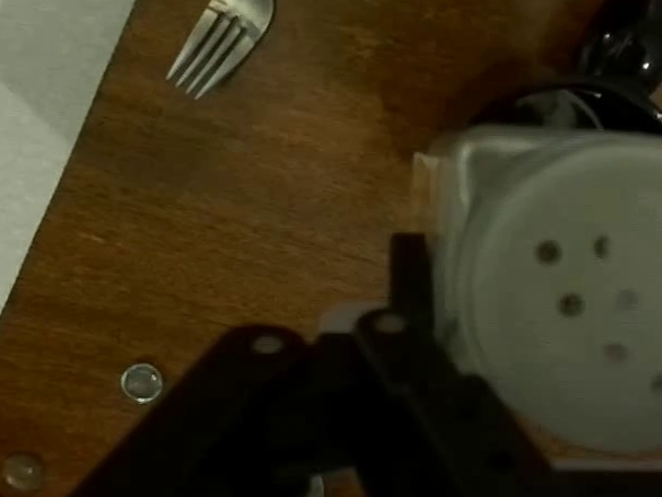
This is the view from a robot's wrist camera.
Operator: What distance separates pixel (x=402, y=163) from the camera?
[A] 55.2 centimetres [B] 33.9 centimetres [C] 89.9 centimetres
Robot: [B]
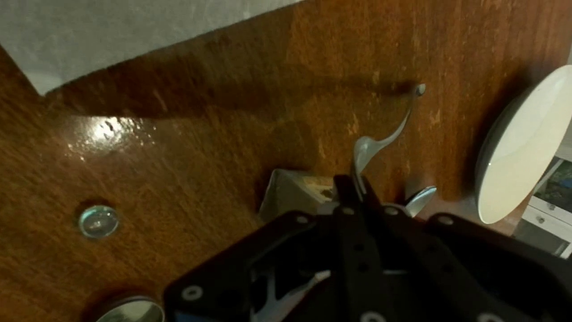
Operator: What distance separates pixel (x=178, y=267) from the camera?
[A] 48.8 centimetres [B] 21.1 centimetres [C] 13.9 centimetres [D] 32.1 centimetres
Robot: [B]
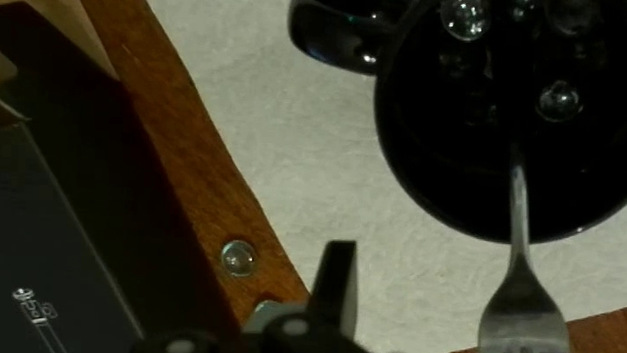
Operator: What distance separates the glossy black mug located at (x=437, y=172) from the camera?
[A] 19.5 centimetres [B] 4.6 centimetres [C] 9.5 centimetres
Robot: [A]
